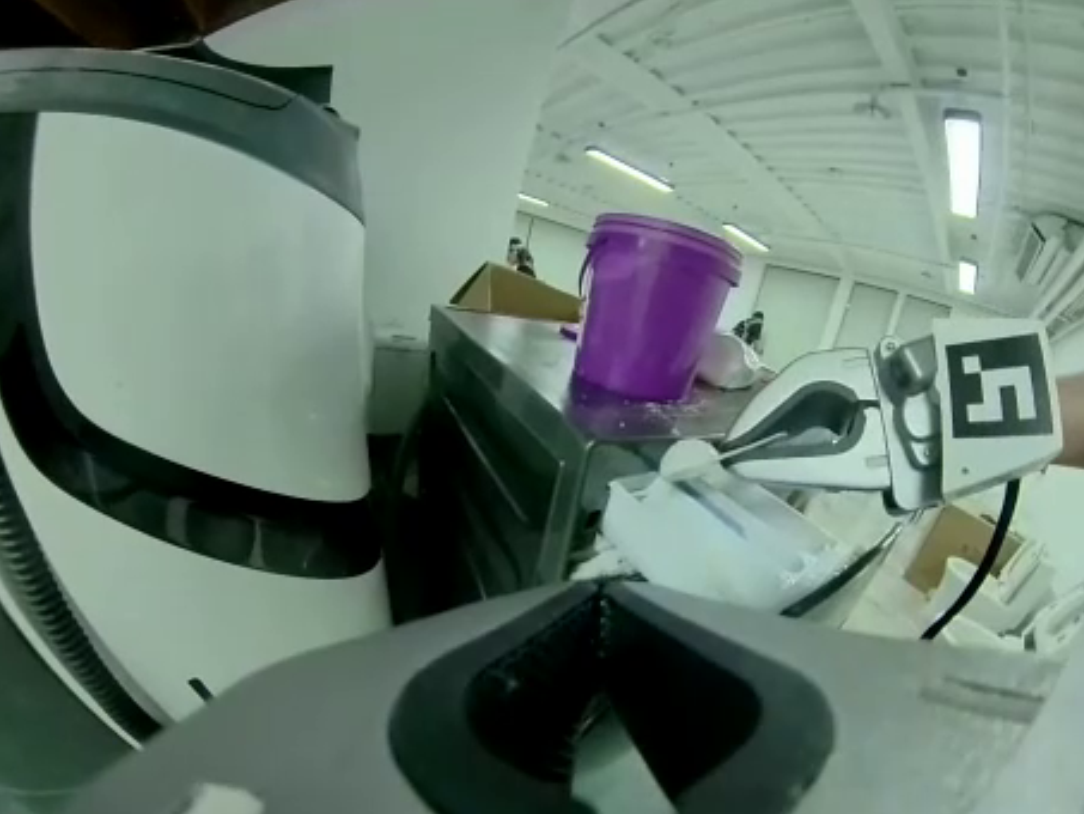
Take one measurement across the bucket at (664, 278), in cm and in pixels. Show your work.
Actual span ≈ 13.0 cm
Opposite edges: (588, 291), (714, 329)
Span in the image = √((714 - 588)² + (329 - 291)²) = 132 px
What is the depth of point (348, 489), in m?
0.319
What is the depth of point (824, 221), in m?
3.675
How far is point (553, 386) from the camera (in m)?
0.314
